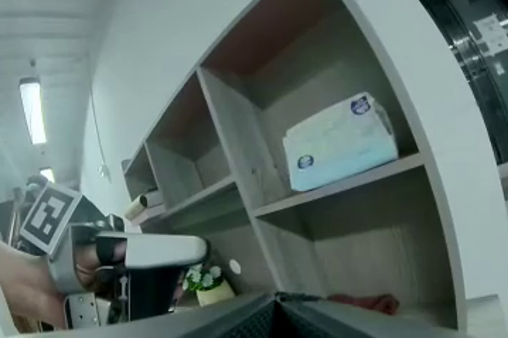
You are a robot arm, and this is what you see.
How long is the tissue pack at column 340, row 144 at its longest point, in cm?
Approximately 13.4 centimetres.
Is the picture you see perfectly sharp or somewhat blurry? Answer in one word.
Blurry
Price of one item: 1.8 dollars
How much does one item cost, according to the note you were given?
One item costs 1.8 dollars.
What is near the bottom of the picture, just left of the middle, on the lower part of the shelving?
It is a small potted plant with white flowers and green leaves.
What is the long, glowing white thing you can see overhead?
A ceiling light
